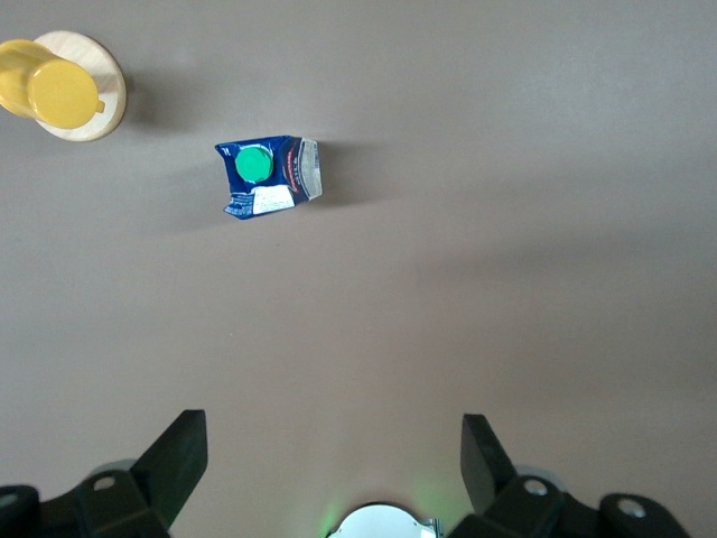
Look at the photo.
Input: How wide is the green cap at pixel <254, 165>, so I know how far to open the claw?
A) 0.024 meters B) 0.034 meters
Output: B
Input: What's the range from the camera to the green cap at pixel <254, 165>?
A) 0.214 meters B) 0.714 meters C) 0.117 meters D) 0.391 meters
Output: D
